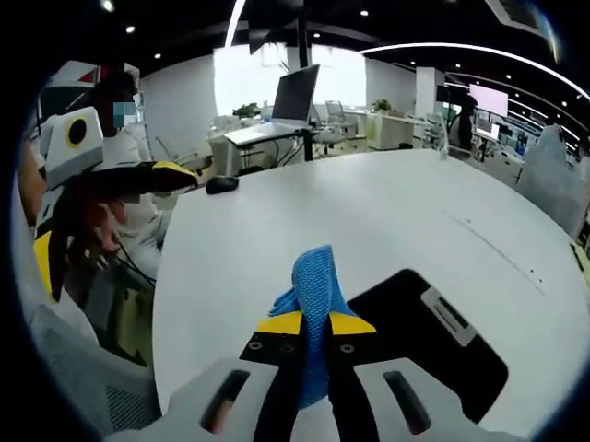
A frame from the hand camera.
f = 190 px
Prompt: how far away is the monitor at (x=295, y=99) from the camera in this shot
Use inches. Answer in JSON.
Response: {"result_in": 25.1}

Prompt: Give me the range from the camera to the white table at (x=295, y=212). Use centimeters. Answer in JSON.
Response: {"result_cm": 38.0}

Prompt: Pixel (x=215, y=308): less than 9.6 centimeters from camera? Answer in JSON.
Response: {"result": false}

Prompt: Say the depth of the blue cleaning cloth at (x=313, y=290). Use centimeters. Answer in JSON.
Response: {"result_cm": 11.3}

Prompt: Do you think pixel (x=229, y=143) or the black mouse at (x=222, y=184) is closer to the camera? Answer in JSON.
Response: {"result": "black mouse at (x=222, y=184)"}

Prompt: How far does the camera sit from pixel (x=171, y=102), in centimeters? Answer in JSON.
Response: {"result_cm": 278.2}

